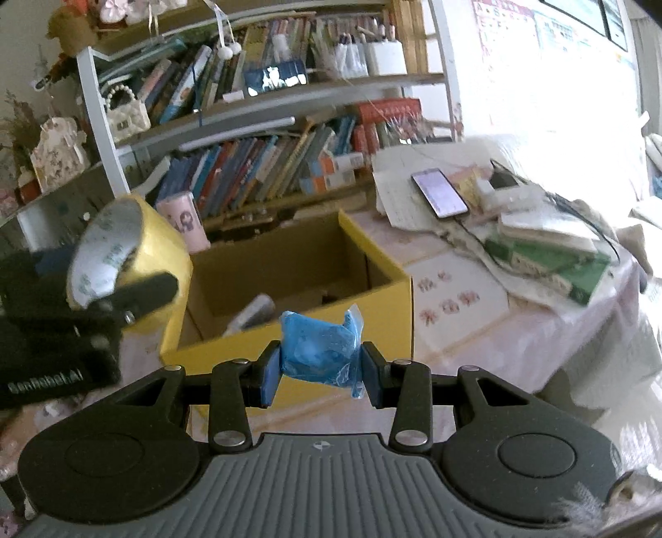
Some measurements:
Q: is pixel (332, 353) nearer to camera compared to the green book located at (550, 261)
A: Yes
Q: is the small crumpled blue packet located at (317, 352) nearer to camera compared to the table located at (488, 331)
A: Yes
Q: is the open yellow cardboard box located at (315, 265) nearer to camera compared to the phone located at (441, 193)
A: Yes
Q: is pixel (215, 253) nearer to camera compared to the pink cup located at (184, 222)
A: Yes
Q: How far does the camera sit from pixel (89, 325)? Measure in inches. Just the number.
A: 3.9
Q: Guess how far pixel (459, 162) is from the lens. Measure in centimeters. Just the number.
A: 64.1
